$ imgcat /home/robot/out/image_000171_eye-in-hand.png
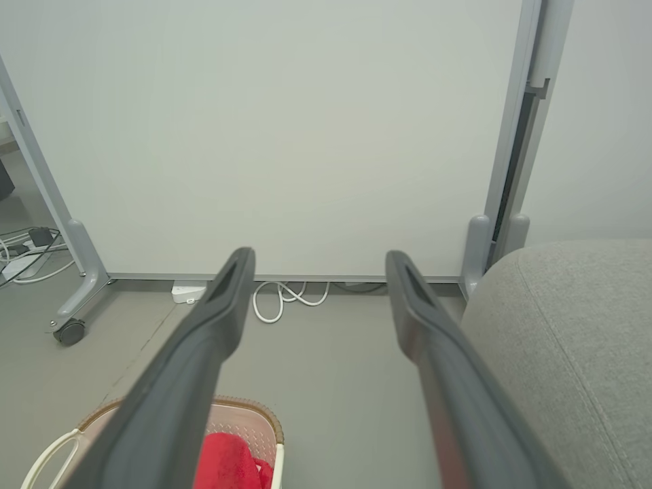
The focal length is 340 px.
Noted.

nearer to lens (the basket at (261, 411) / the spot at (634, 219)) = the basket at (261, 411)
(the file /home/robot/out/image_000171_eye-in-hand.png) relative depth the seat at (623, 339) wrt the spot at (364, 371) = -0.399 m
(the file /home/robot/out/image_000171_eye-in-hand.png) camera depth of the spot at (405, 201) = 0.682 m
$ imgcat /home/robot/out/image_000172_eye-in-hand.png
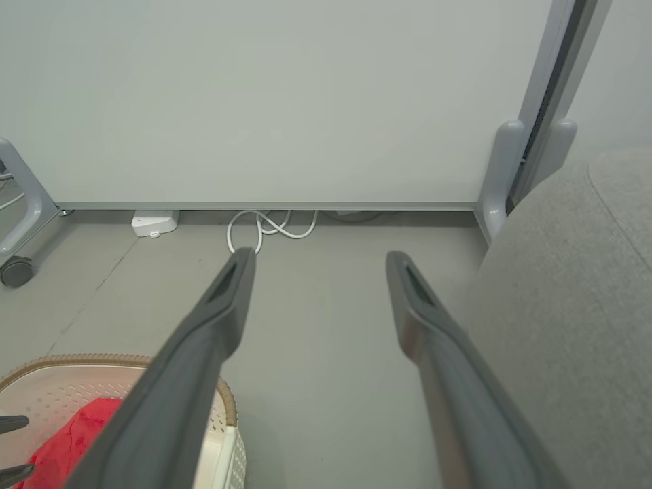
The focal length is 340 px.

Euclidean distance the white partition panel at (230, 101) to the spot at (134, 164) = 0.253 m
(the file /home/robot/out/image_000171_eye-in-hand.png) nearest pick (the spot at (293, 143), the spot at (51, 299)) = the spot at (293, 143)
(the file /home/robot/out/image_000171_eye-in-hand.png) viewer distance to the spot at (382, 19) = 0.518 m
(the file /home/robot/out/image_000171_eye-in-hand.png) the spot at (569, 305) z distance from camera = 0.311 m
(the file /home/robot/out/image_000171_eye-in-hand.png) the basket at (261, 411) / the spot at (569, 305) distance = 0.381 m
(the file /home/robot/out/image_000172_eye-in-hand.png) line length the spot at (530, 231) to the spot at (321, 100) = 0.367 m
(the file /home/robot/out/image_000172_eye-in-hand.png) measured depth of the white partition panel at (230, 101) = 0.527 m
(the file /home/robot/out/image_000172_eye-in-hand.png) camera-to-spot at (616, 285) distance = 0.186 m
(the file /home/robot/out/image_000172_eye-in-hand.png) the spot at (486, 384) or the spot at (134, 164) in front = the spot at (486, 384)
